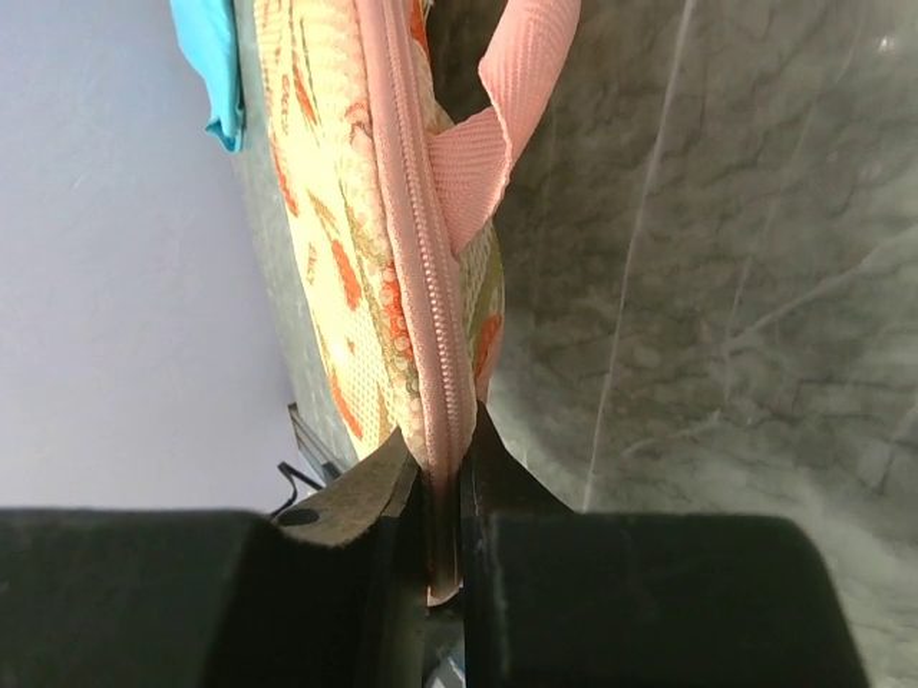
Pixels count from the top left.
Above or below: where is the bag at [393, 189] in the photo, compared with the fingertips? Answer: Above.
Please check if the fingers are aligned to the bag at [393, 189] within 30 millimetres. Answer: No.
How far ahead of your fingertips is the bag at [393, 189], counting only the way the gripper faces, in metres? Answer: 0.009 metres.
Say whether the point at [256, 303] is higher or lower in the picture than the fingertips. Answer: Higher.
